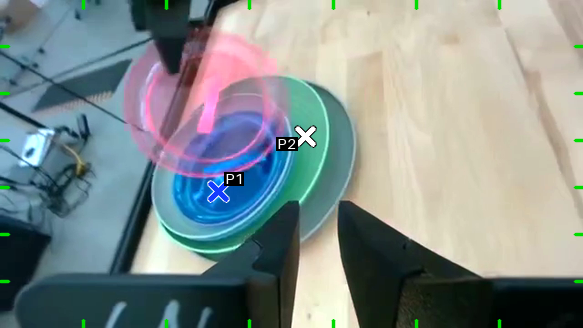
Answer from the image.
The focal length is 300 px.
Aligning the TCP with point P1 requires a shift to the left.
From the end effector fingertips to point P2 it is twenty-four centimetres.
